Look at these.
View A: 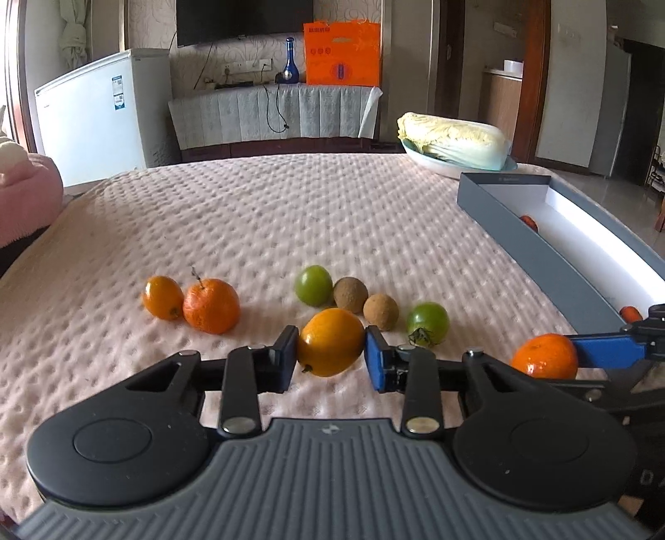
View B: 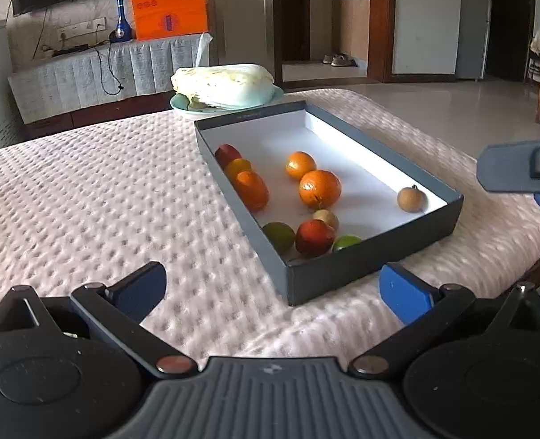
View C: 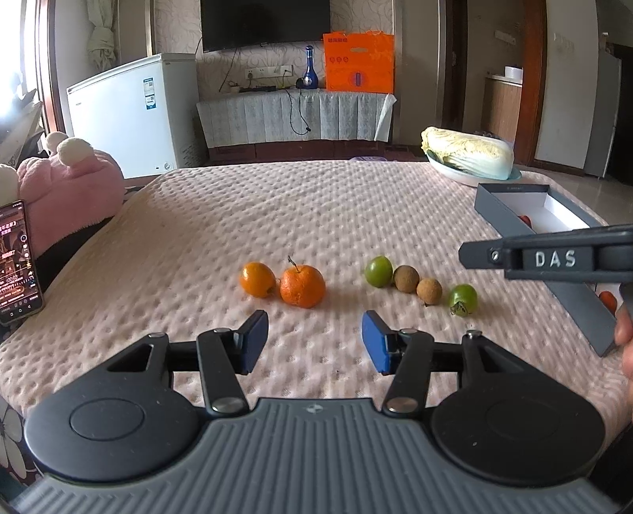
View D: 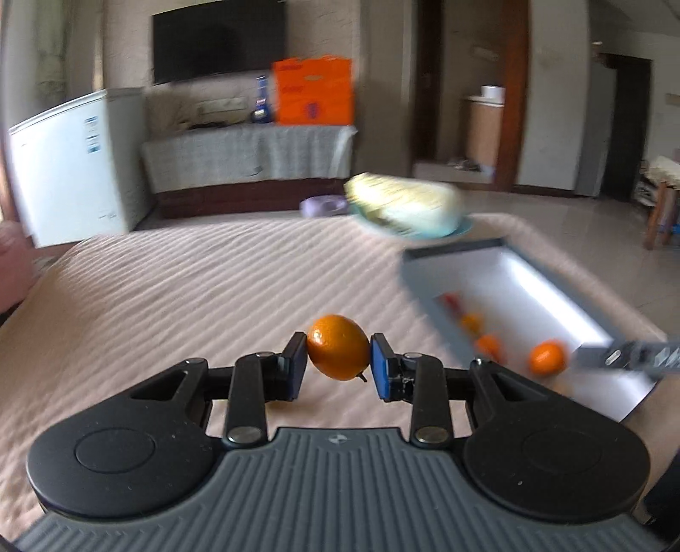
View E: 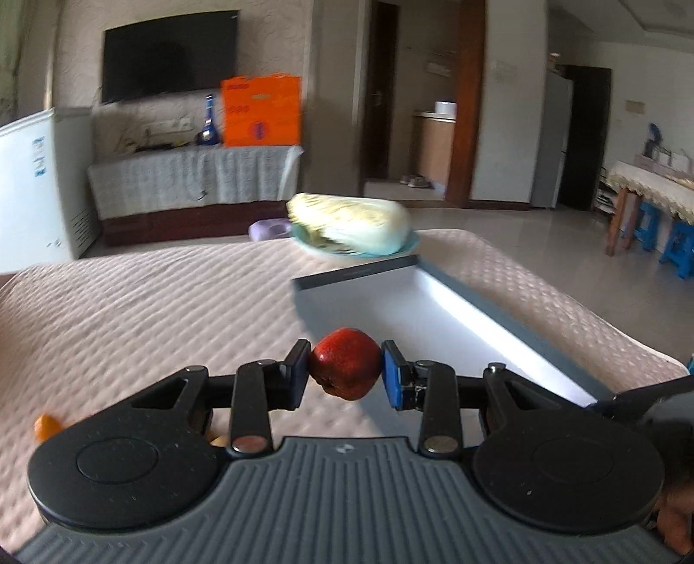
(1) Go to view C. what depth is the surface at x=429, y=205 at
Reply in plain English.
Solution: Approximately 426 millimeters.
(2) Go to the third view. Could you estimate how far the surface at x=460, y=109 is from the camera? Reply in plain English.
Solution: Roughly 2993 millimeters.
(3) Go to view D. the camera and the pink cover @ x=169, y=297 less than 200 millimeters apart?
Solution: nope
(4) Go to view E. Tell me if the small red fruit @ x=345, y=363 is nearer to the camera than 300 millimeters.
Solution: yep
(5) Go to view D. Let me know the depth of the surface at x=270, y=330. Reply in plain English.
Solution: 321 millimeters or so.
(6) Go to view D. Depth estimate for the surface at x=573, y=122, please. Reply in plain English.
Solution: 2129 millimeters, roughly.
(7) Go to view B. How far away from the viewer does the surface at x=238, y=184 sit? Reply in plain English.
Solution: Around 310 millimeters.
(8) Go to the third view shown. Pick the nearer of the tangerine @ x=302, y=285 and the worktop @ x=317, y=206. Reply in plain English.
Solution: The tangerine sits closer.
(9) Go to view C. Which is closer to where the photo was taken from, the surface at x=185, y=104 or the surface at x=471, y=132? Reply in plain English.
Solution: the surface at x=185, y=104
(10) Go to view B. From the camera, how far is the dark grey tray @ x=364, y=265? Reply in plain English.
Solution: It's about 242 millimeters away.
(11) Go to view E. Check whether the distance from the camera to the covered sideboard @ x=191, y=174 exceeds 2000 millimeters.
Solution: nope
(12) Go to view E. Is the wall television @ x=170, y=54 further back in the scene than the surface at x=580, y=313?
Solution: yep
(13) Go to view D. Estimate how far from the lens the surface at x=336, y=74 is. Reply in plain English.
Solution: It's 1454 millimeters away.
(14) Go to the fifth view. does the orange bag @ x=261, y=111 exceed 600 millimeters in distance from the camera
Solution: yep
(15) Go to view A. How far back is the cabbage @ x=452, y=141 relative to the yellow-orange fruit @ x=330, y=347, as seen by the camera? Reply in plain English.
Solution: The cabbage @ x=452, y=141 sits 315 millimeters further back.
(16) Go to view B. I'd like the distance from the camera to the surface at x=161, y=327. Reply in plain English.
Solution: The camera is 224 millimeters from the surface at x=161, y=327.
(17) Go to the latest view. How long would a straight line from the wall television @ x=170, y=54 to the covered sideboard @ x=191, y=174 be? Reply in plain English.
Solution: 865 millimeters or so.
